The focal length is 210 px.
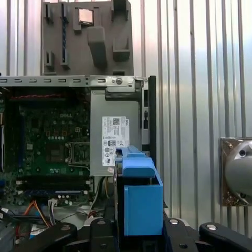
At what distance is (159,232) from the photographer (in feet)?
0.359

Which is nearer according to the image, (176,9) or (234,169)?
(234,169)

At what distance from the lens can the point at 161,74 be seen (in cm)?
50.2

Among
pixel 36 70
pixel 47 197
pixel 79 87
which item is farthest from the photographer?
pixel 36 70

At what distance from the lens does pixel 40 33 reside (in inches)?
19.25

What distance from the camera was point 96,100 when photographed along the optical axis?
32.9 cm

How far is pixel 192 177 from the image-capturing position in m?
0.494

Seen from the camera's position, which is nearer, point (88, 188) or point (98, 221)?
point (98, 221)

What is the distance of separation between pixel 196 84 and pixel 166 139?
152 millimetres

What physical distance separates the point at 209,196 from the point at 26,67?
52.7 cm

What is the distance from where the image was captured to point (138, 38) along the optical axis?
0.502 metres

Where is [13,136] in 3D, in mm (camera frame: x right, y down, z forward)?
(-231, 22, 418)

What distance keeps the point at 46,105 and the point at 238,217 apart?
50.0 centimetres

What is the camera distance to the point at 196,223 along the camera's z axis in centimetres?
48.9

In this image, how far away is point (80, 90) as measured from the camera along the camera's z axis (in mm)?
342

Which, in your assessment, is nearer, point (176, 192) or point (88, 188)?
point (88, 188)

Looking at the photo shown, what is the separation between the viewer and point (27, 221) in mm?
398

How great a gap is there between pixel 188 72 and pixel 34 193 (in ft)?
1.464

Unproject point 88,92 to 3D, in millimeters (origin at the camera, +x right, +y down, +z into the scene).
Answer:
(-62, -57, 348)

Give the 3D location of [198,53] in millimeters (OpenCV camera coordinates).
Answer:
(176, -176, 508)

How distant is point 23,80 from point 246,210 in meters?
0.551

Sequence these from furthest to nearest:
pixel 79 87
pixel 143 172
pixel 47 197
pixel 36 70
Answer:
pixel 36 70 > pixel 47 197 > pixel 79 87 > pixel 143 172

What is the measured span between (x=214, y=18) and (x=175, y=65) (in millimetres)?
154
